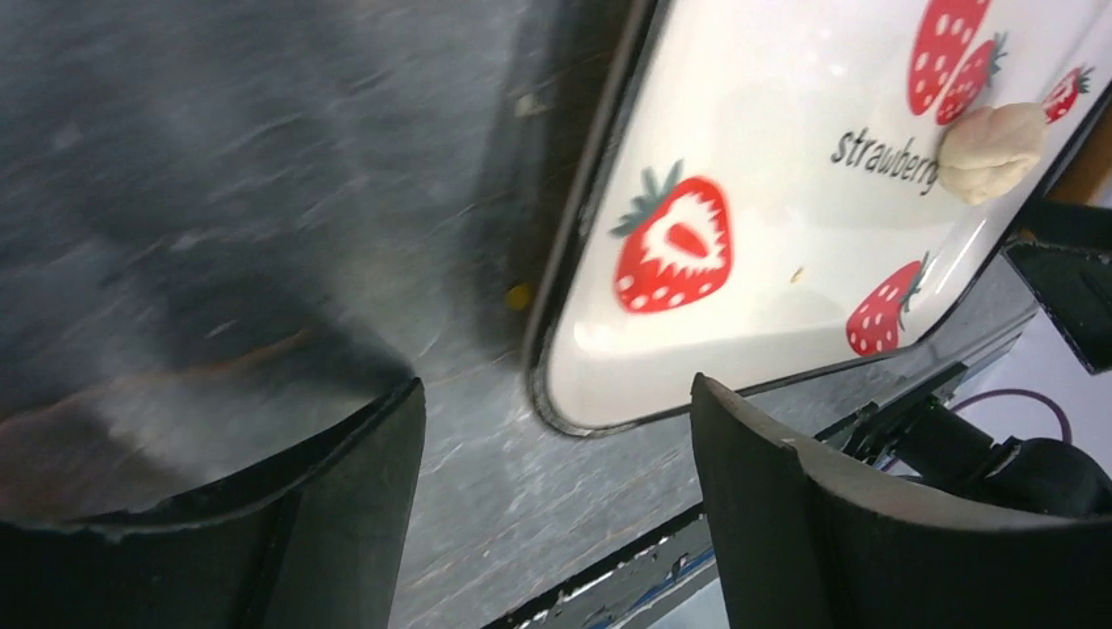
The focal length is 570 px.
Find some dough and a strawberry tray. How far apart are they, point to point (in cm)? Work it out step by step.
Dough: pixel (994, 143), depth: about 23.6 cm
Strawberry tray: pixel (770, 252), depth: about 21.3 cm
Difference across the image: about 11.4 cm
Depth difference = 23.6 - 21.3 = 2.3 cm
Distance = sqrt(difference across the image^2 + depth difference^2) = sqrt(11.4^2 + 2.3^2) = 11.6 cm
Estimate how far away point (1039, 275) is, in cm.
31.4
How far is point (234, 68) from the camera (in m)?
0.089
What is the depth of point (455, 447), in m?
0.173
